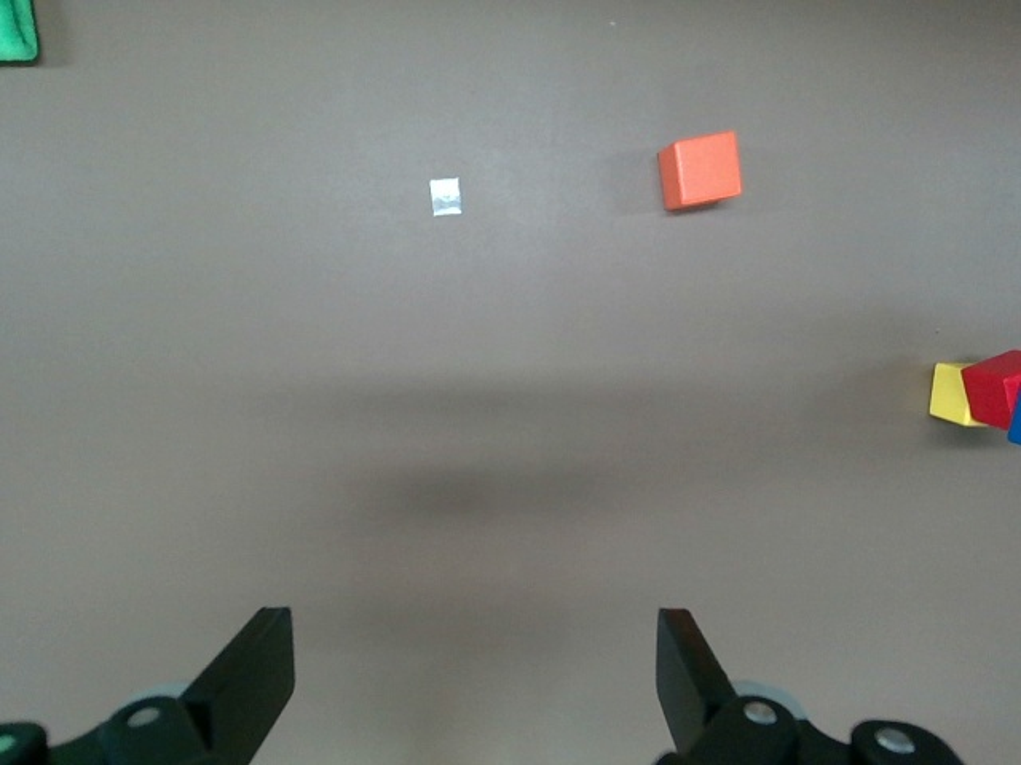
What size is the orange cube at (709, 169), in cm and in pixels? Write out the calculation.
Physical size ≈ 6.2 cm
Edge pixels: (661, 178), (739, 164)
Size in the image = √((739 - 661)² + (178 - 164)²) = 79 px
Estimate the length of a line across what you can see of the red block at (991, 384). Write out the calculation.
Physical size ≈ 5.6 cm
Edge pixels: (991, 359), (991, 424)
Size in the image = 424 - 359 = 65 px
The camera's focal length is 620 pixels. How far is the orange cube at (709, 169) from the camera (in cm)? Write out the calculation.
Distance from the camera = focal length × physical size / size in the image = 620 × 6.2 / 79 = 48.7 cm
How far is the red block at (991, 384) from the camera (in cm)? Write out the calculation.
Distance from the camera = focal length × physical size / size in the image = 620 × 5.6 / 65 = 53.4 cm
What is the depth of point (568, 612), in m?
0.606
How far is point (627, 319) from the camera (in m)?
0.555
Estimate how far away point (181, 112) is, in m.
0.507
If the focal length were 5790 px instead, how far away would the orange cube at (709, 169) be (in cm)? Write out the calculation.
Distance from the camera = focal length × physical size / size in the image = 5790 × 6.2 / 79 = 454.4 cm
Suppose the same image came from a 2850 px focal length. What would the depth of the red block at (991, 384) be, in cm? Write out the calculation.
Distance from the camera = focal length × physical size / size in the image = 2850 × 5.6 / 65 = 245.5 cm
